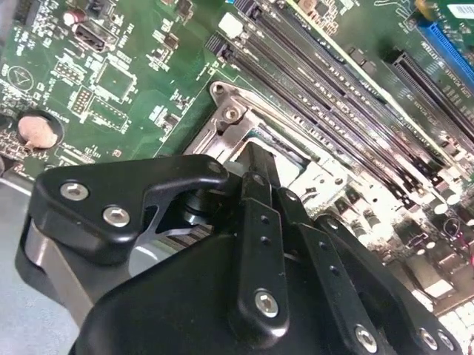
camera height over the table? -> 15.5 cm
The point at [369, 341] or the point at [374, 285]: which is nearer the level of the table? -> the point at [374, 285]
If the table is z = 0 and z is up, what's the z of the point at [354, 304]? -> 11.1 cm
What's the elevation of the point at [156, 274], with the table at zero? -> 11.0 cm
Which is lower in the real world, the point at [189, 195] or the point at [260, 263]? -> the point at [189, 195]
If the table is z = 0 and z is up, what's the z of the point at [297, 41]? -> 0.0 cm
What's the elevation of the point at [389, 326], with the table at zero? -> 10.9 cm
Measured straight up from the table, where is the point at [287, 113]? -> 0.0 cm
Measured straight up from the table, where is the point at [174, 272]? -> 10.9 cm
